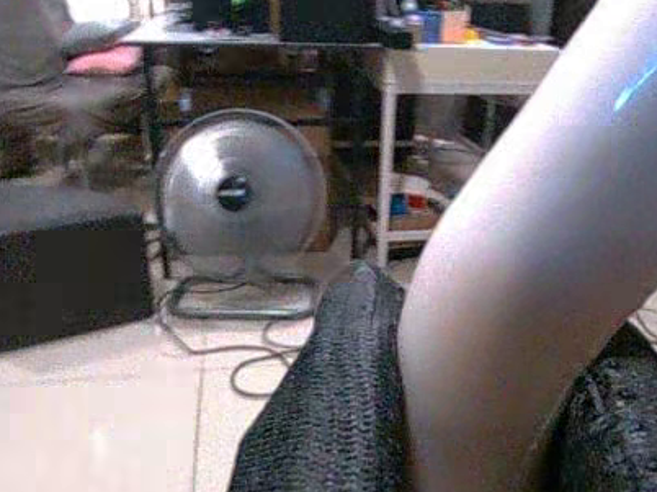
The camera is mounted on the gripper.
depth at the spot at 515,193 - 2.5 inches
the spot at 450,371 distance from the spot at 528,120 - 1.1 inches
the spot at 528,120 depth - 2.6 inches
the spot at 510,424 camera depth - 2.7 inches
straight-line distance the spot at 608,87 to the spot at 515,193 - 0.5 inches
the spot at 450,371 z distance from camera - 2.7 inches
